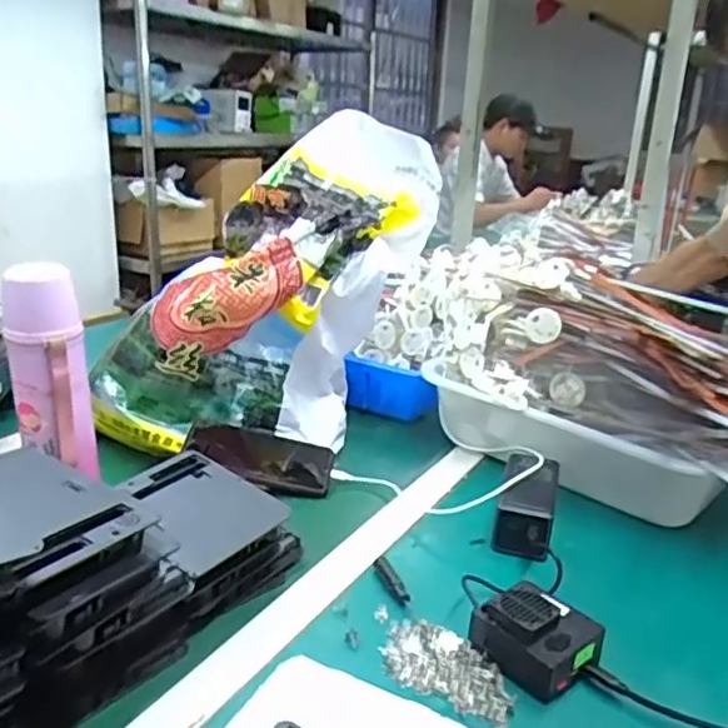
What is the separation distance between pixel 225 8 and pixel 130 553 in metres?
2.184

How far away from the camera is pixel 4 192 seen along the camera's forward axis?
2.074 m

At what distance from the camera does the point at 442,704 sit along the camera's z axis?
1.628ft

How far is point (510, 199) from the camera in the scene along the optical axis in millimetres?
2563

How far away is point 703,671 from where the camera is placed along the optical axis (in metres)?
0.566

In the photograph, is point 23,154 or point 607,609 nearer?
point 607,609

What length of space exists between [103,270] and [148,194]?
0.960 feet

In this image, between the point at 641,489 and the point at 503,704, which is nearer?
the point at 503,704

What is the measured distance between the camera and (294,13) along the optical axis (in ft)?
8.339

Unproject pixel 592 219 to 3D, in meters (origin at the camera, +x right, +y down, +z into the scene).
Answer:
(0.824, -0.521, 2.613)

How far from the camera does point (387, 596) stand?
0.600 meters

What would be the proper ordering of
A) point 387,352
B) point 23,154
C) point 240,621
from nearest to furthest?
point 240,621 → point 387,352 → point 23,154

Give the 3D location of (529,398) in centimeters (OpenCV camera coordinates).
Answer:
(18.3, 3.8, 79.8)

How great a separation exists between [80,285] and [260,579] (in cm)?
196.8

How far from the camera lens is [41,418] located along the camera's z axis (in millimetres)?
663

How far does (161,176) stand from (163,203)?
0.086 meters

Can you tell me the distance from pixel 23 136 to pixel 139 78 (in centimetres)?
39.0

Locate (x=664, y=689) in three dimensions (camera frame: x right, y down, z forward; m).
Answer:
(0.232, 0.252, 0.559)

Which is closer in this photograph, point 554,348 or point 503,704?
point 503,704

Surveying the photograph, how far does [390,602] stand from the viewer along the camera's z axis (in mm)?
594

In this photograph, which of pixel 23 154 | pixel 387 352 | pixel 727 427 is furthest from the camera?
pixel 23 154

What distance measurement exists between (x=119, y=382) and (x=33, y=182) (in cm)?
155.8

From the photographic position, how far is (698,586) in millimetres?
660
